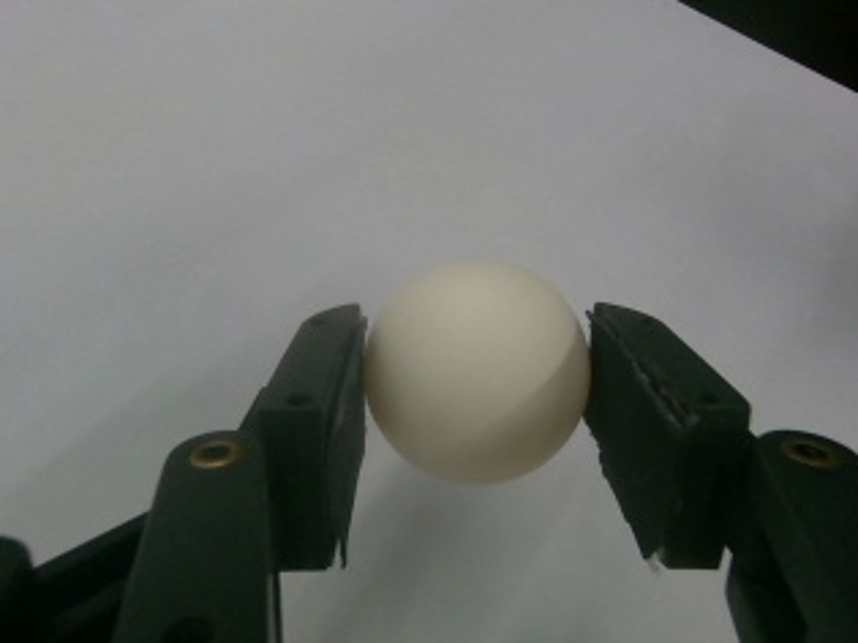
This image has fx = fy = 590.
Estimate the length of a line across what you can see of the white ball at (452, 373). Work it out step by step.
Real size ≈ 3.5 cm
Endpoints: (366, 373), (589, 373)
Size in pixels = 589 - 366 = 223 px
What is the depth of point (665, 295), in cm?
21.0
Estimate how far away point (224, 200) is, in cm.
19.4
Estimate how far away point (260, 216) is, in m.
0.19
